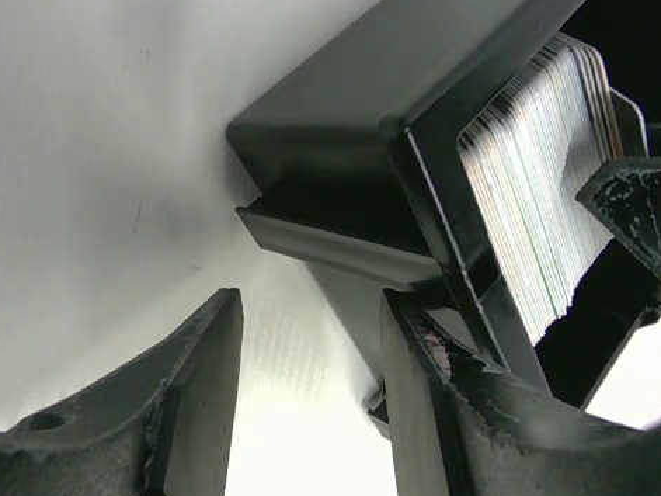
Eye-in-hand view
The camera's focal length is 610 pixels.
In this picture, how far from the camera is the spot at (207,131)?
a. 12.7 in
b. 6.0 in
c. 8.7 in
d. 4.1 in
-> b
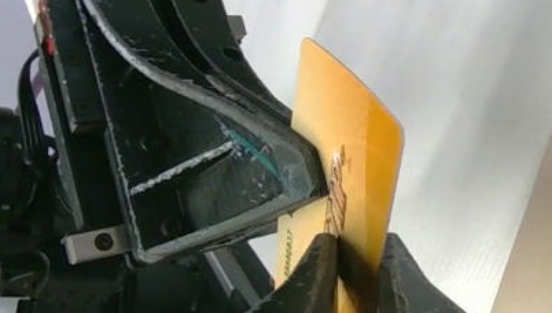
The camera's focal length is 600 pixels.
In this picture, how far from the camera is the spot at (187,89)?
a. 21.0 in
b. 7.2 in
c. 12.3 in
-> b
